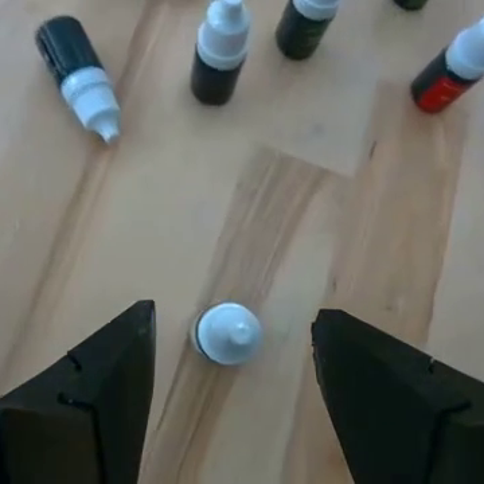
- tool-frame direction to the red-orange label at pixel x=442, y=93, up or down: up
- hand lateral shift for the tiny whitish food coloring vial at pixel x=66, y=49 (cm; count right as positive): -6
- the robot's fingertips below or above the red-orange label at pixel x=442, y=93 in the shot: below
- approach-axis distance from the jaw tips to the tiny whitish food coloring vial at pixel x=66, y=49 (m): 0.07
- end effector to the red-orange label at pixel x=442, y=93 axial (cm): 9
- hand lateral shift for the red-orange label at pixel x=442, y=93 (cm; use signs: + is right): 9
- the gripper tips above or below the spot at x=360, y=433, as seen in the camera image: above
